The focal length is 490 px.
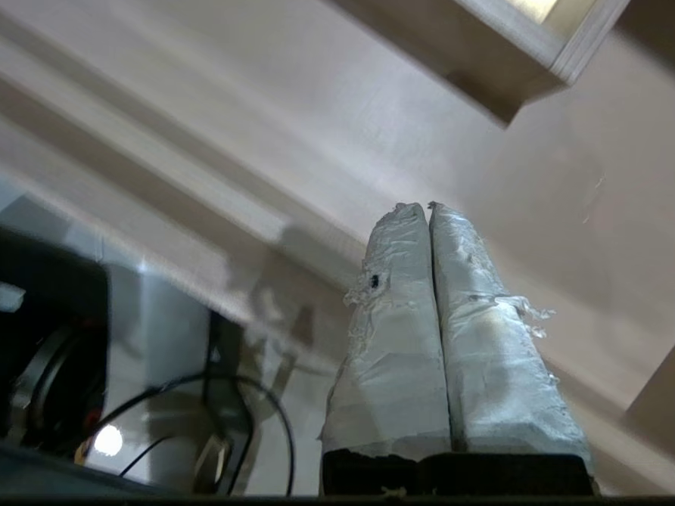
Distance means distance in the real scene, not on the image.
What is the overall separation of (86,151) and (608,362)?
42.5 centimetres

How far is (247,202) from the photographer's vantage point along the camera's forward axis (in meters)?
0.322

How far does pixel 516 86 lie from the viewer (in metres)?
0.318

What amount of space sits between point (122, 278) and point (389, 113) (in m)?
0.267

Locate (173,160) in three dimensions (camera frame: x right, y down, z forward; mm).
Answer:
(-102, -58, 317)

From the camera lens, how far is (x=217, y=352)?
0.480m

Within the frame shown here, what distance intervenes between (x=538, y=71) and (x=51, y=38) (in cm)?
36.1

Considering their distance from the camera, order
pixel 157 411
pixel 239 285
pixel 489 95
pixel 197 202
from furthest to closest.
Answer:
pixel 157 411, pixel 489 95, pixel 197 202, pixel 239 285

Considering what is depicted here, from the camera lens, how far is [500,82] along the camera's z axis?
1.072 ft

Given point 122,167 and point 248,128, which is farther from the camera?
point 248,128

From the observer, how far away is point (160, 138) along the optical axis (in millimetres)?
396

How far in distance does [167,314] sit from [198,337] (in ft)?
0.118

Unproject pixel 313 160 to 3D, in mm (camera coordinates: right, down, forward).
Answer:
(-18, -74, 395)

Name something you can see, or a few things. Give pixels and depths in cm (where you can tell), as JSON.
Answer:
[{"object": "drawer", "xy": [579, 203], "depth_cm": 39.0}, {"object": "black cable", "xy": [278, 406]}]

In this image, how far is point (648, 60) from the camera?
0.372m

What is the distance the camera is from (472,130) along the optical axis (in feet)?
1.264

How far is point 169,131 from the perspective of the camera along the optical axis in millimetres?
395

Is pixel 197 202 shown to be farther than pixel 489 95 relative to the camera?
No
